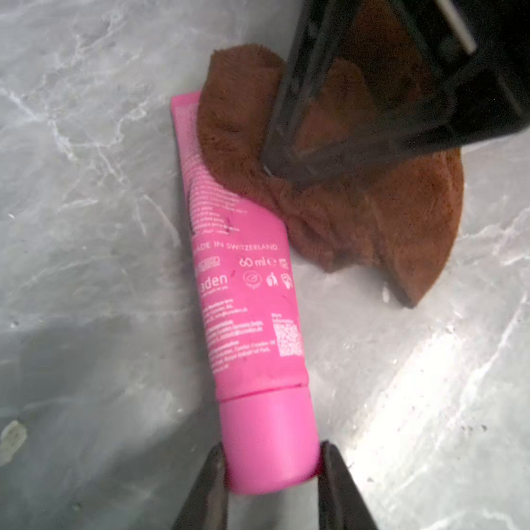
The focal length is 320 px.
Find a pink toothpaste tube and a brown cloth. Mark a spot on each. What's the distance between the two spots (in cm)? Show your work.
Pink toothpaste tube: at (239, 239), depth ≈ 10.8 cm
Brown cloth: at (381, 217), depth ≈ 12.2 cm
Offset across the image ≈ 5.3 cm
Depth offset = 12.2 − 10.8 = 1.4 cm
Total distance = √(offset across the image² + depth offset²) = √(5.3² + 1.4²) = 5.5 cm
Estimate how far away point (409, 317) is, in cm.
13.0
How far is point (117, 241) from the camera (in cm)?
12.8
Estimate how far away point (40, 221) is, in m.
0.128
